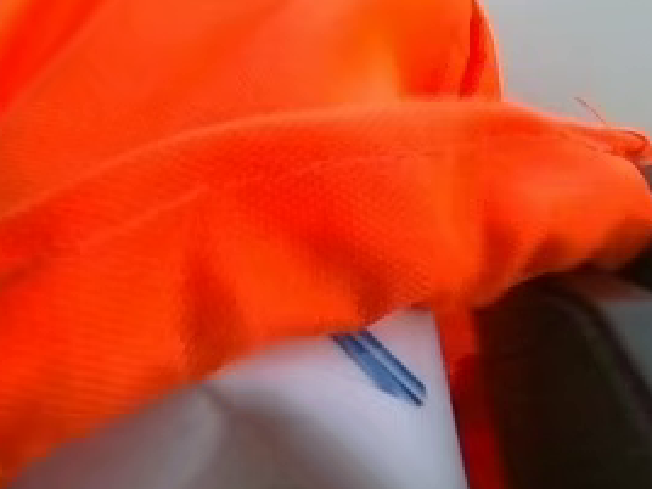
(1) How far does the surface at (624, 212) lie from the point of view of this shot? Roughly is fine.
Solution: 3in or so.
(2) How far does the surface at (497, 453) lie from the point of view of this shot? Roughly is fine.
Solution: 4in or so.
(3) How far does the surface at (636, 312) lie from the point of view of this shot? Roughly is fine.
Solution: 3in or so.
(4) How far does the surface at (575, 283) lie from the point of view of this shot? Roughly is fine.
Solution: 3in or so.
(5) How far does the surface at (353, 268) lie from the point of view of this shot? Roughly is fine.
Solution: 3in or so.
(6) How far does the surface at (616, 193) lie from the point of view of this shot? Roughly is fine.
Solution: 3in or so.
